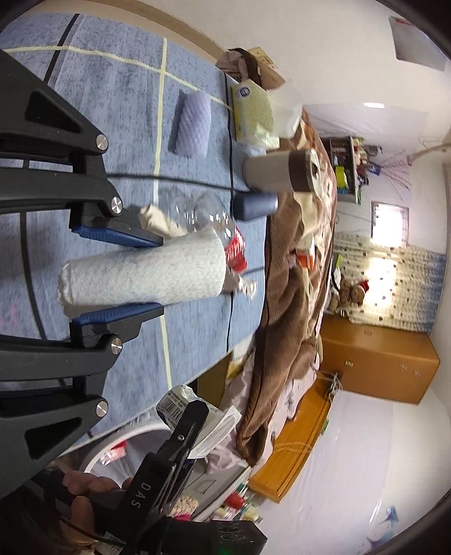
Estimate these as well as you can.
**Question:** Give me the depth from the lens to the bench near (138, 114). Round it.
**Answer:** 19 centimetres

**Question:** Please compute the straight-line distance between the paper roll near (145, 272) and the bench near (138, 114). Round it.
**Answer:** 21 centimetres

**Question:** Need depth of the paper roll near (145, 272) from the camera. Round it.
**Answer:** 11 centimetres

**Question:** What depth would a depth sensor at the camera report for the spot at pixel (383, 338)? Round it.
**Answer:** 167 centimetres

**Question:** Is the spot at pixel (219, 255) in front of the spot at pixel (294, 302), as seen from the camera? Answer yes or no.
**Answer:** yes

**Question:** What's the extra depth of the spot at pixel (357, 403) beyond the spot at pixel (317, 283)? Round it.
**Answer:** 47 centimetres

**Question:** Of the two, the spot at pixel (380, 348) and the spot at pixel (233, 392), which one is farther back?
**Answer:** the spot at pixel (380, 348)

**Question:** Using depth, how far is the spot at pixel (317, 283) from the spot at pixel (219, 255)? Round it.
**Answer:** 103 centimetres

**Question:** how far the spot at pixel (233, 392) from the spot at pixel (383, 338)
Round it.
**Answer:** 203 centimetres

